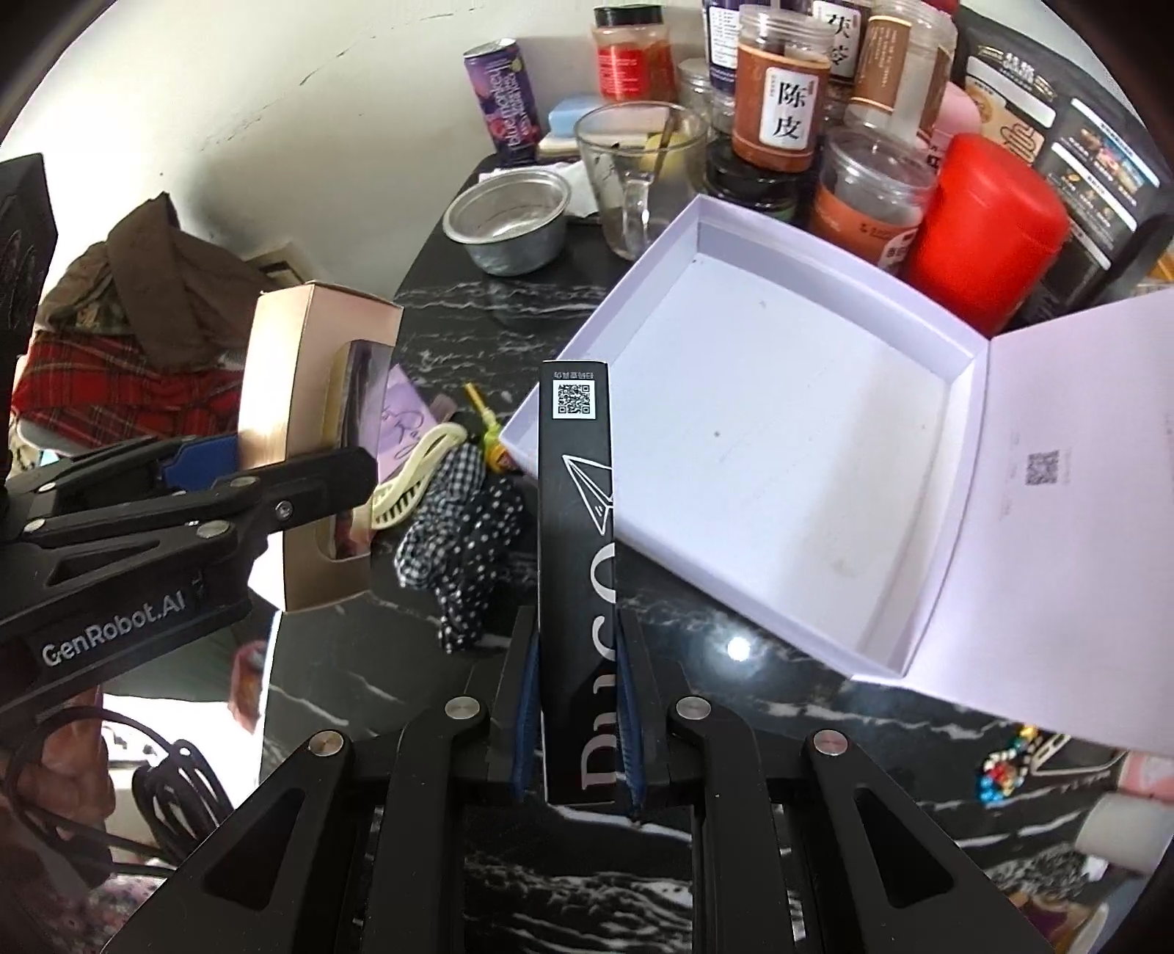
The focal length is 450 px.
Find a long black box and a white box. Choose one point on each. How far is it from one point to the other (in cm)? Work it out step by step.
Long black box: at (577, 544), depth ~ 10.7 cm
White box: at (825, 452), depth ~ 23.8 cm
Gap in the image plane ~ 15.2 cm
Depth gap = 23.8 - 10.7 = 13.1 cm
Total distance = sqrt(gap in the image plane**2 + depth gap**2) = sqrt(15.2**2 + 13.1**2) = 20.1 cm
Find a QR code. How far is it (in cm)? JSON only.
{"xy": [572, 395], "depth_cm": 11.3}
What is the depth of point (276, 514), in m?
0.089
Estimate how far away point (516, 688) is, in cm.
8.5
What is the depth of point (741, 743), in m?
0.066
